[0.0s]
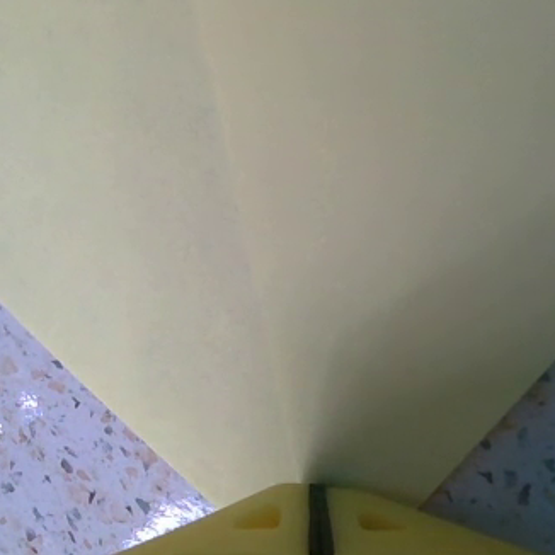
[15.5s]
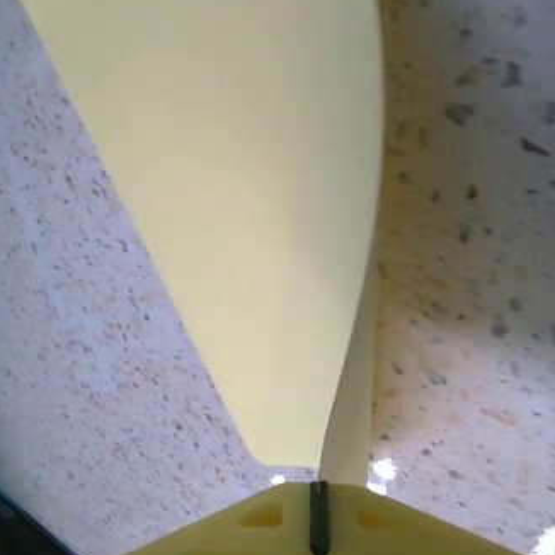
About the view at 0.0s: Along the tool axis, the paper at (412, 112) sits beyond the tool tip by 0.006 meters.
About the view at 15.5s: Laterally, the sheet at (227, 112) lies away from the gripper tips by 0.018 meters left.
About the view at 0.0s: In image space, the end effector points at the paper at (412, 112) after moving up.
